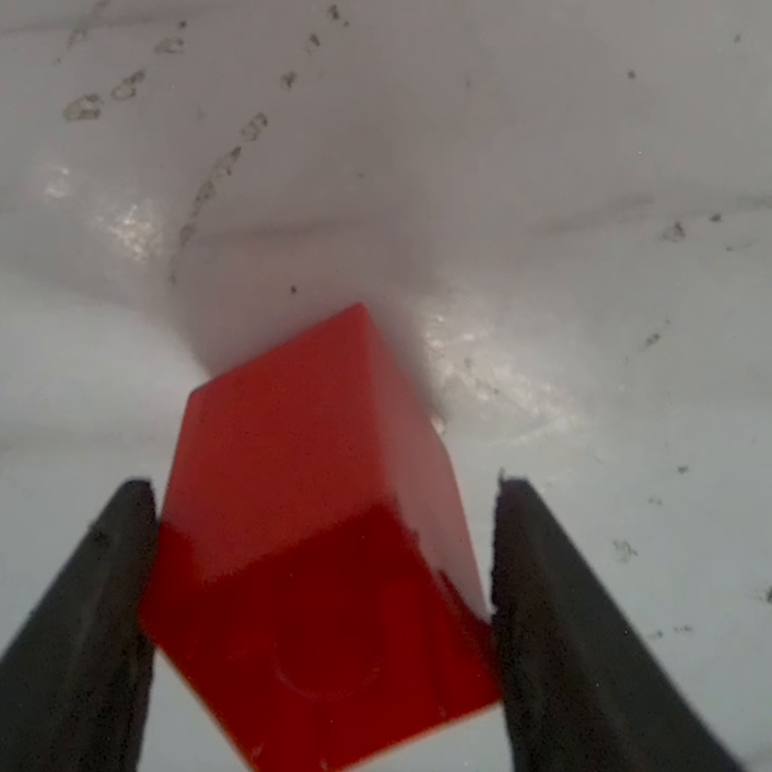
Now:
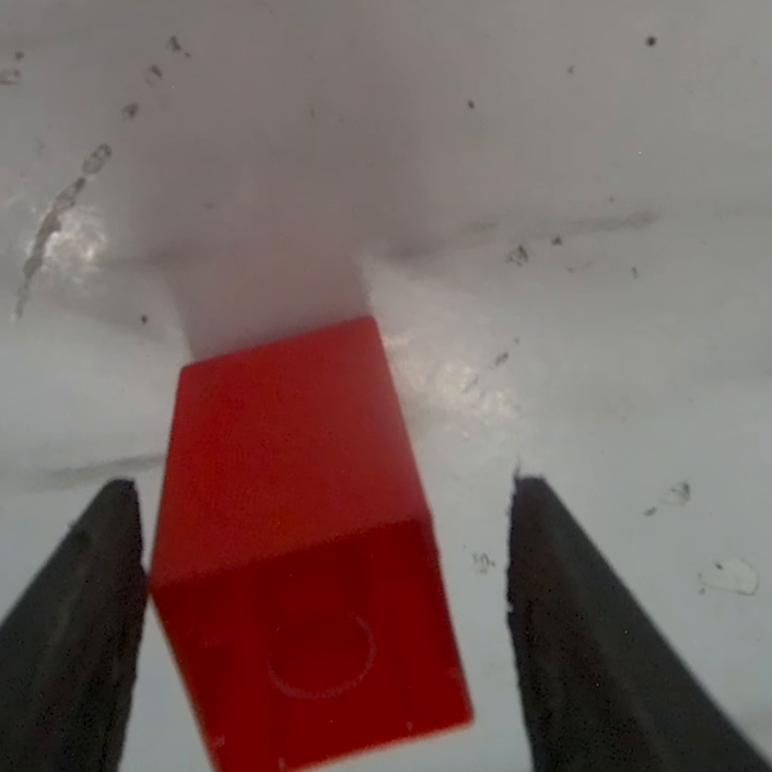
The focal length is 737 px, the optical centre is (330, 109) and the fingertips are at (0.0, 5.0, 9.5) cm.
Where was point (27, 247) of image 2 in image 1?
[183, 215]
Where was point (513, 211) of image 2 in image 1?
[671, 186]
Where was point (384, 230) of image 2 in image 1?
[536, 203]
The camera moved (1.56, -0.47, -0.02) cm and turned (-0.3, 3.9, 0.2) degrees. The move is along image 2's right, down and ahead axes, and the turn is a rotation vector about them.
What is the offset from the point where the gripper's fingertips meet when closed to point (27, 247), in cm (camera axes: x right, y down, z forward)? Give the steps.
Same point in image 1: (183, 215)
Lens distortion: small
With the camera's turn undone = (183, 215) rotated by (0.3, -3.9, -0.2) degrees = (131, 213)
Shift in x = 131 - 27 = 104 px
Pixels from centre = 131 - 330 = -199 px
Depth = (focal length * move right - pixels from centre * move ahead) / shift = (737 * 1.56 - (-199) * (-0.02)) / 104 = (1149.72 - 3.98) / 104 = 1145.74 / 104 = 11.0 cm
Right of the camera = (x - centre x) * depth / focal length = (27 - 330) * 11.0 / 737 = -4.5 cm
Down from the camera = (y - centre y) * depth / focal length = (247 - 109) * 11.0 / 737 = 2.1 cm
Offset = (right, down, depth) - fingertips = (-4.5, 2.1, 11.0) - (0.0, 5.0, 9.5) = (-4.5, -2.9, 1.5) cm
Between the fingers? no
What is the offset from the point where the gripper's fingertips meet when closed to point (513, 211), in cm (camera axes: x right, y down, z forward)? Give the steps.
Same point in image 1: (671, 186)
Lens distortion: small
With the camera's turn undone = (671, 186) rotated by (0.3, -3.9, -0.2) degrees = (612, 179)
Shift in x = 612 - 513 = 99 px
Pixels from centre = 612 - 330 = 282 px
Depth = (focal length * move right - pixels from centre * move ahead) / shift = (737 * 1.56 - 282 * (-0.02)) / 99 = (1149.72 - (-5.64)) / 99 = 1155.36 / 99 = 11.7 cm
Right of the camera = (x - centre x) * depth / focal length = (513 - 330) * 11.7 / 737 = 2.9 cm
Down from the camera = (y - centre y) * depth / focal length = (211 - 109) * 11.7 / 737 = 1.6 cm
Offset = (right, down, depth) - fingertips = (2.9, 1.6, 11.7) - (0.0, 5.0, 9.5) = (2.9, -3.4, 2.2) cm
Between the fingers? no
